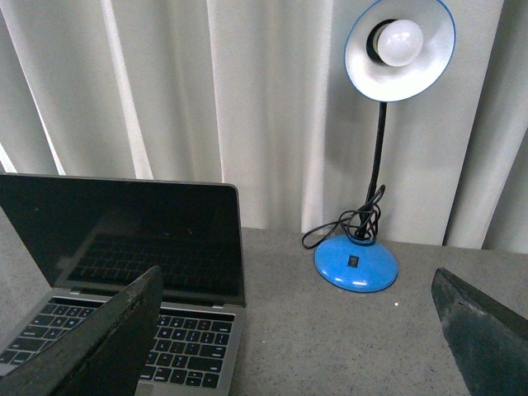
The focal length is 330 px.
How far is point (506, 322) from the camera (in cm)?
7.1
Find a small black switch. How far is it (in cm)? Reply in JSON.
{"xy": [354, 261], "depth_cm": 52.7}
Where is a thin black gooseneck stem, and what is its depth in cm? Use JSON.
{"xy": [379, 148], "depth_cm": 49.9}
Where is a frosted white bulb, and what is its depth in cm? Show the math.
Position in the image: (398, 42)
Edges: (377, 43), (422, 43)
Apparent size = 422 - 377 = 45 px
Actual size ≈ 4.8 cm
Distance from the camera = focal length * actual size / apparent size = 330 * 4.8 / 45 = 35.2 cm
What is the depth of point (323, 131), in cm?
53.2
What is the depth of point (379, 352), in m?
0.416
